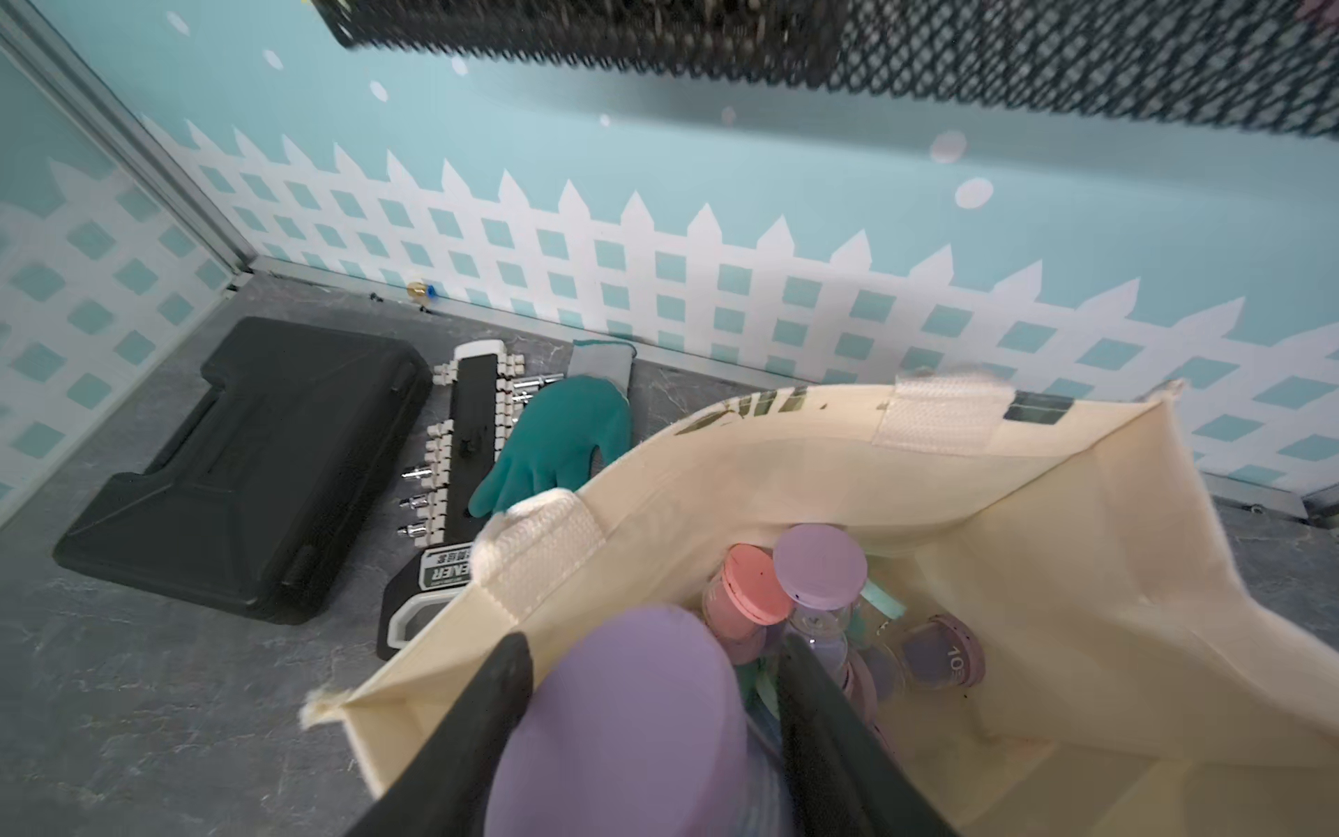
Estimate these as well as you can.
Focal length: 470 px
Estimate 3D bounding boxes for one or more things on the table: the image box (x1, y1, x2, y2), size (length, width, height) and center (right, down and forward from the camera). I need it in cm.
1. black plastic tool case: [54, 317, 432, 623]; [22.2, 18.6, 6.7]; [-34.2, 3.6, 40.7] cm

